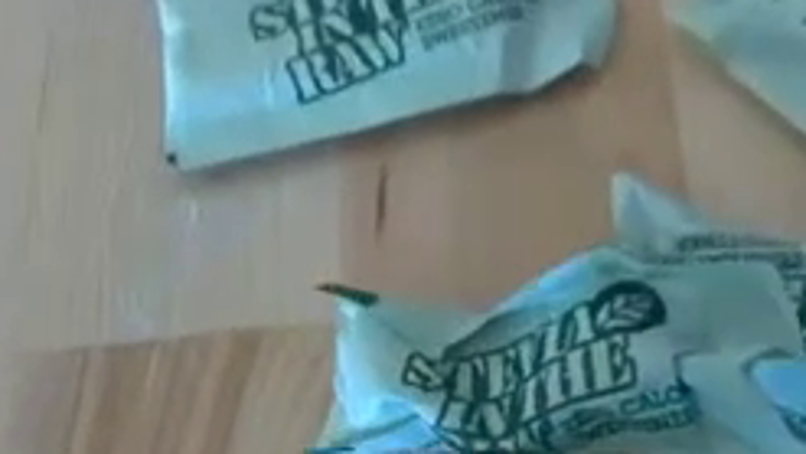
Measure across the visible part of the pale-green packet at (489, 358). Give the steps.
Actual size ≈ 4.3 cm
Edges: (339, 351), (750, 371)
Size in the image = sqrt((750 - 339)^2 + (371 - 351)^2) = 411 px
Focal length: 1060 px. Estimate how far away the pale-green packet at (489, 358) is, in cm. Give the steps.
Distance from the camera = focal length * actual size / size in the image = 1060 * 4.3 / 411 = 11.1 cm
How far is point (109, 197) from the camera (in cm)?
13.7
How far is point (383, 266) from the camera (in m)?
0.130
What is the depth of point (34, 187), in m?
0.138
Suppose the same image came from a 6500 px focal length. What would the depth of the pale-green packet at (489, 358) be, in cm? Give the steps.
Distance from the camera = focal length * actual size / size in the image = 6500 * 4.3 / 411 = 68.0 cm
